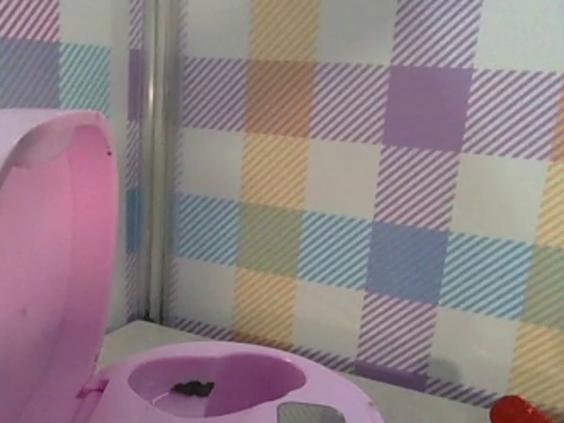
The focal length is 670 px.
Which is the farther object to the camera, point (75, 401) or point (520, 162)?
point (520, 162)

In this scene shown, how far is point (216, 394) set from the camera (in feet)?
0.31

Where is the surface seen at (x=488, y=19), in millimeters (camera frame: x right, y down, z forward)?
(210, -196, 730)

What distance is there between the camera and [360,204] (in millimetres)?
809

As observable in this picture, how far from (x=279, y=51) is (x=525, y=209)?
13.16 inches

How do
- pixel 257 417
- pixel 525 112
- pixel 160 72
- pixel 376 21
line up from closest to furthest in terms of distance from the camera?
pixel 257 417 < pixel 525 112 < pixel 376 21 < pixel 160 72

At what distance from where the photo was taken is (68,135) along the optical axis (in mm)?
83

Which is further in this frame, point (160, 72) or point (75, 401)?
point (160, 72)

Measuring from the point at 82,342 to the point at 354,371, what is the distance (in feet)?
2.53

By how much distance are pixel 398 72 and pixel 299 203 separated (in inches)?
7.51

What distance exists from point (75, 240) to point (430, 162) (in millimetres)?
705

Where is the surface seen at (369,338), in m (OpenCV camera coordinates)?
(0.107, 0.158, 0.826)

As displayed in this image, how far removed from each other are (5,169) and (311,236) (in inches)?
30.85

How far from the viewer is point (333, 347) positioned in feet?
2.77

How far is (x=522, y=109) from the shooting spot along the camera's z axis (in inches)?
28.65

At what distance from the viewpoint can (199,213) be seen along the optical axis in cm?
89.7

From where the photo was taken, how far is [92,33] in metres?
0.77

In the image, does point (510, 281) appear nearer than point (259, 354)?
No

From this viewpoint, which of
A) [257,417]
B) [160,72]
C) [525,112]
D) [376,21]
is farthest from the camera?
[160,72]

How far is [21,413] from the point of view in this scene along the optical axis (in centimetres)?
8.1

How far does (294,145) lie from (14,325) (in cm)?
75.9

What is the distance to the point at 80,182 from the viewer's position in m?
0.09

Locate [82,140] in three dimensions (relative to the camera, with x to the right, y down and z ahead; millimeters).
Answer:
(-27, -10, 89)
